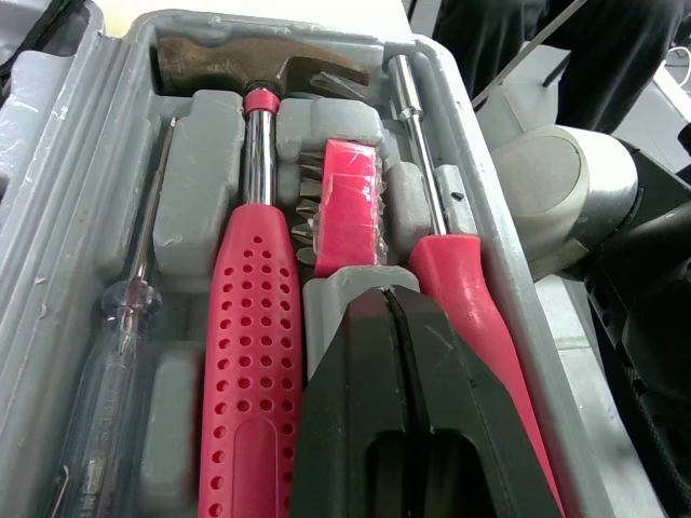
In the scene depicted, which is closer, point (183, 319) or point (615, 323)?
point (183, 319)

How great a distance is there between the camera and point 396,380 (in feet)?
0.21

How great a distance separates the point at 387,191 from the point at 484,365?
73mm

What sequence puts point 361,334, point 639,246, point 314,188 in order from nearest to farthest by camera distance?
point 361,334 < point 314,188 < point 639,246

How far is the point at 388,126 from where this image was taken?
149mm

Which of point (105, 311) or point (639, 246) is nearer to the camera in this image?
point (105, 311)

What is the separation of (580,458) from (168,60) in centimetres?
16.0

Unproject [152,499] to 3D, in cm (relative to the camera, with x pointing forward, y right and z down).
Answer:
(8.1, -3.8, 4.7)

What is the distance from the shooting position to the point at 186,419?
0.09 m

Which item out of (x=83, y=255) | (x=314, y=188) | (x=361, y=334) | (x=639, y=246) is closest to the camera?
(x=361, y=334)

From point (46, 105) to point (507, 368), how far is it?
0.445ft

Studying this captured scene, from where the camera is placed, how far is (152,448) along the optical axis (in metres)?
0.08

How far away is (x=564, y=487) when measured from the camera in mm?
84

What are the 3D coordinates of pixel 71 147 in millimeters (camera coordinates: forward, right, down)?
(109, -73, -30)

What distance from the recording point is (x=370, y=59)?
6.16 inches

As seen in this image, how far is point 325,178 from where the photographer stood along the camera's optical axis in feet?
0.39

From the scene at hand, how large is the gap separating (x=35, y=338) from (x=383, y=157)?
0.10 m

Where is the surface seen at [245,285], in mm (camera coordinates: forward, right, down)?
(101, -25, 6)

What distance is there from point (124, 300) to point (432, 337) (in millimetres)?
71

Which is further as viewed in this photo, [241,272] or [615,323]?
[615,323]

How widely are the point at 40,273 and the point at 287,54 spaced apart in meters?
0.10

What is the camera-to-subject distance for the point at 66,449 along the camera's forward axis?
8.3 centimetres

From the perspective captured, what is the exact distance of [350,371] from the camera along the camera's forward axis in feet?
0.21
